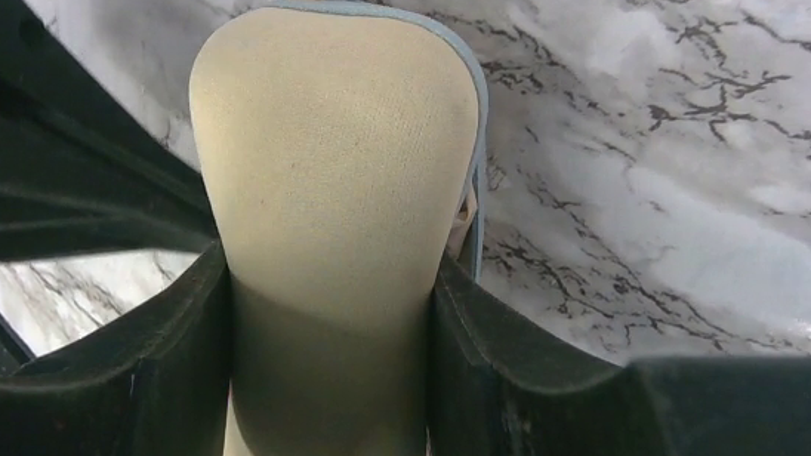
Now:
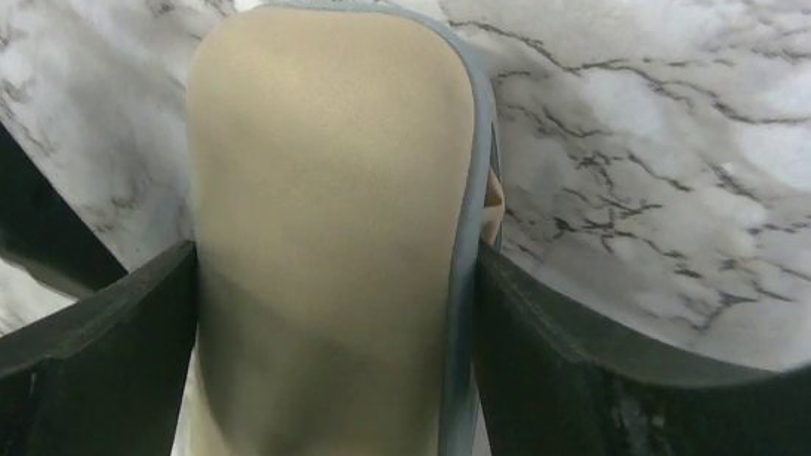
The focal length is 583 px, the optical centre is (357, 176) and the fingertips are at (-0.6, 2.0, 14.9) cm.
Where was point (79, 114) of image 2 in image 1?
[105, 51]
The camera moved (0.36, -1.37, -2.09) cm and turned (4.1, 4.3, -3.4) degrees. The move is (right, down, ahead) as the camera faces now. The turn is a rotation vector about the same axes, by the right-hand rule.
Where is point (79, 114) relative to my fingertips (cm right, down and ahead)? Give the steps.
In image 1: (105, 51)
Lens distortion: small
Corrected for the turn = (105, 51) rotated by (-4.1, -4.3, 3.4) degrees = (62, 74)
Disparity in y = 74 − 114 = -40 px
Pixels from centre = 74 − 176 = -102 px
Depth = (focal length × move down − pixels from centre × move ahead) / disparity = (583 × (-1.37) − (-102) × (-2.09)) / (-40) = (-798.71 − 213.18) / (-40) = -1011.89 / (-40) = 25.3 cm
Right of the camera = (x − centre x) × depth / focal length = (79 − 357) × 25.3 / 583 = -12.1 cm
Down from the camera = (y − centre y) × depth / focal length = (114 − 176) × 25.3 / 583 = -2.7 cm
Offset = (right, down, depth) − fingertips = (-12.1, -2.7, 25.3) − (-0.6, 2.0, 14.9) = (-11.5, -4.7, 10.4) cm
If I closed now, would that point be between the fingertips? no
